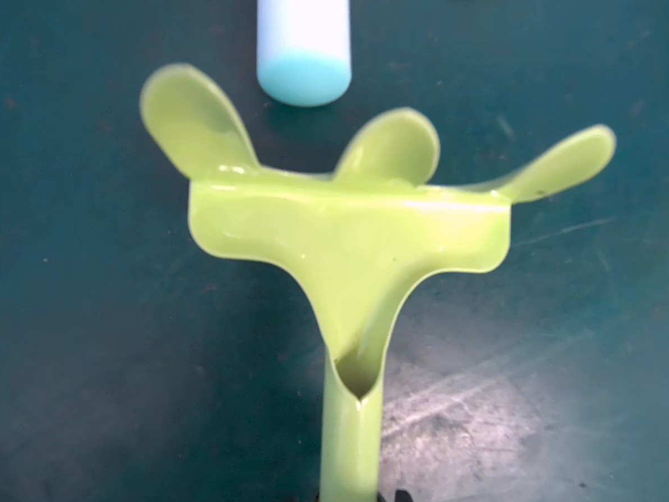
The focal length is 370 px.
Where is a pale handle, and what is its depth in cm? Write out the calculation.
Pixel: (302, 10)
Endpoints: (257, 15), (349, 15)
Span in the image = 349 − 257 = 92 px
Physical span ≈ 2.4 cm
Distance = focal length × physical span / span in the image = 370 × 2.4 / 92 = 9.7 cm
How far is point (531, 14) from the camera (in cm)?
12.5
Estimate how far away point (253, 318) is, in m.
0.11
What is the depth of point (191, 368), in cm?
11.0
